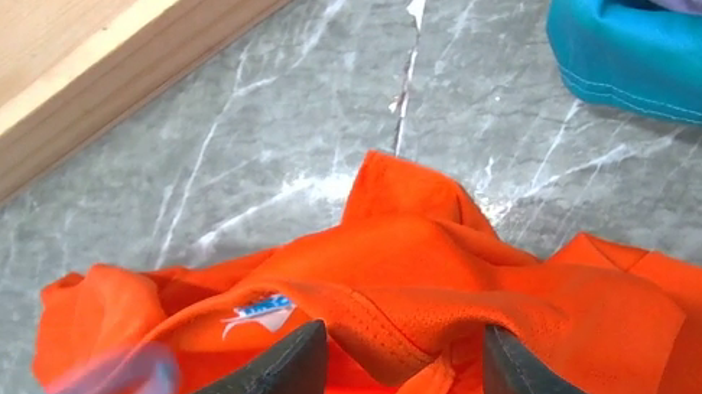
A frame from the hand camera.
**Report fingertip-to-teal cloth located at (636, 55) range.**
6.3 in

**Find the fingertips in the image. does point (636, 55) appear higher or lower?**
higher

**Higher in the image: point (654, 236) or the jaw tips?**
point (654, 236)

